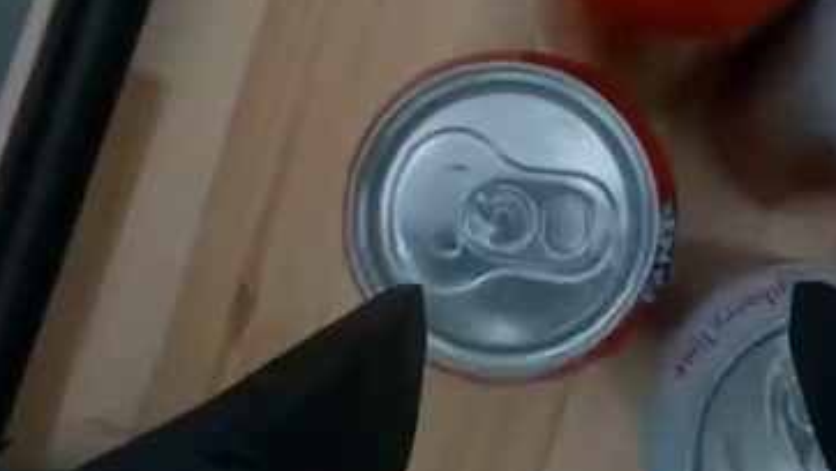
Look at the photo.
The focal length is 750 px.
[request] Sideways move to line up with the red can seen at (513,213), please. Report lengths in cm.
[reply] It's 1.3 centimetres left.
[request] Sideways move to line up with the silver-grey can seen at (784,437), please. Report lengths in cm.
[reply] It's 3.2 centimetres right.
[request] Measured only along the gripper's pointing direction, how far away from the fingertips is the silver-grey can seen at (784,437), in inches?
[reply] That'd be 0.3 inches.
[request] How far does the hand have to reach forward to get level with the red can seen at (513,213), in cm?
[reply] 2.2 centimetres.
